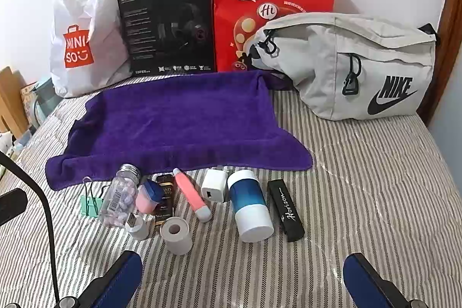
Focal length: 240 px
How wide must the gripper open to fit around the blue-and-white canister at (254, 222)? That'd be about 33 mm.
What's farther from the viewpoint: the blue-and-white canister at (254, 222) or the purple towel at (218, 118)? The purple towel is more distant.
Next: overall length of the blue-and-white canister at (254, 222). Roughly 80 mm at its longest.
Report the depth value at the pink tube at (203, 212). It's roughly 260 mm from the lens.
